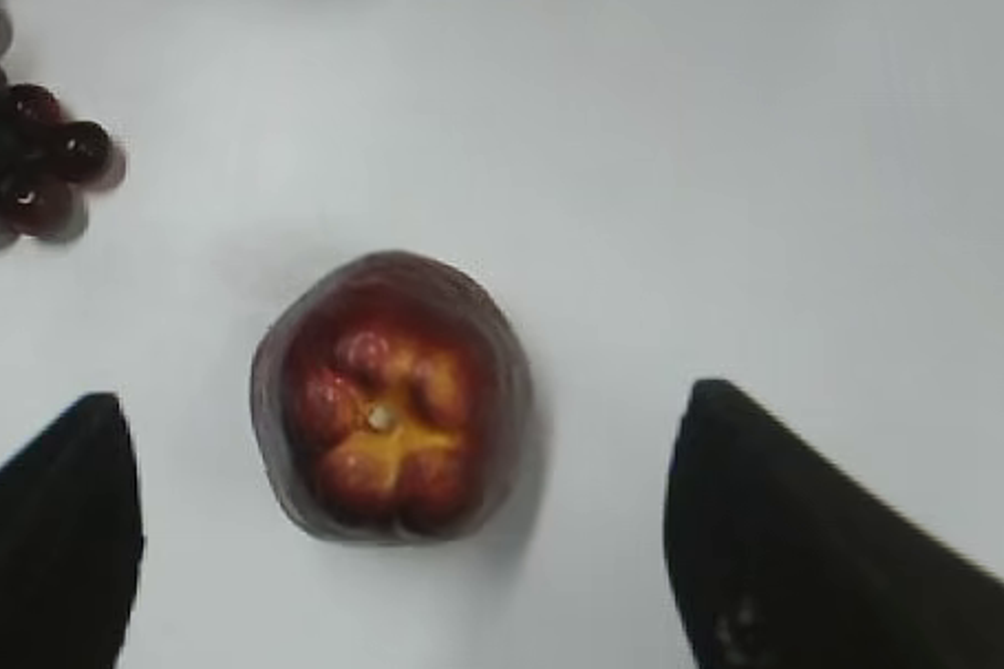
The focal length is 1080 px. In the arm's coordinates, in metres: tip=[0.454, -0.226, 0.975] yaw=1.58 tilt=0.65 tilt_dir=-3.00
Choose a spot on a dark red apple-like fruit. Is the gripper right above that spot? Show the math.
Dark red apple-like fruit: at (391, 396)
Where the gripper would land: (450, 486)
Offset right in the picture ≈ -0.011 m
Offset up in the picture ≈ 0.018 m
Picture right, in the arm's axes = (cos(yaw), sin(yaw)) = (cos(1.58), sin(1.58)) = (-0.009, 1.000)
Picture up, in the arm's axes = (-sin(yaw), cos(yaw)) = (-1.000, -0.009)
Move = offset right × picture right + offset up × picture up = -0.011 × (-0.009, 1.000) + 0.018 × (-1.000, -0.009) = (-0.018, -0.011) m
Target = tip + move = (0.454, -0.226) + (-0.018, -0.011) = (0.436, -0.237) m
Distance to move = √((-0.018)² + (-0.011)²) = 0.021 m
Lined up (within 0.02 m)? 0.021 ≥ 0.02, so no
